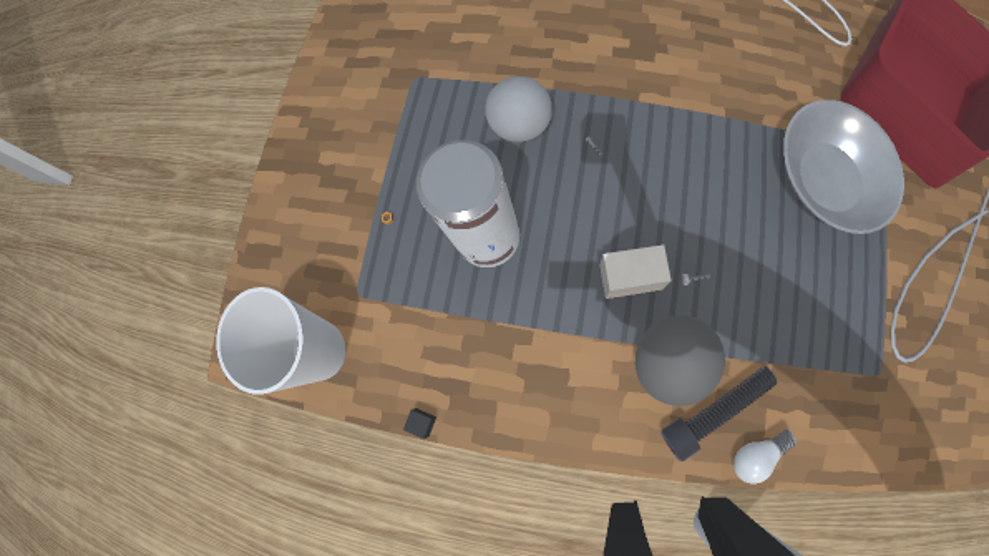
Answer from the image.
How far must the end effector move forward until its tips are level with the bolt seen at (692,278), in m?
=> 0.289 meters
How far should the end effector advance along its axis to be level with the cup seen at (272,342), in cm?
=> 25.1 centimeters
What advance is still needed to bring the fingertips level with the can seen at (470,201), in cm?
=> 18.3 centimeters
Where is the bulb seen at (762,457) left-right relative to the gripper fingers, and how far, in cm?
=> 13.2 centimeters right
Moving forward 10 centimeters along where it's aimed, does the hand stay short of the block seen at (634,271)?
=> yes
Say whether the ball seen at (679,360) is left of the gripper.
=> no
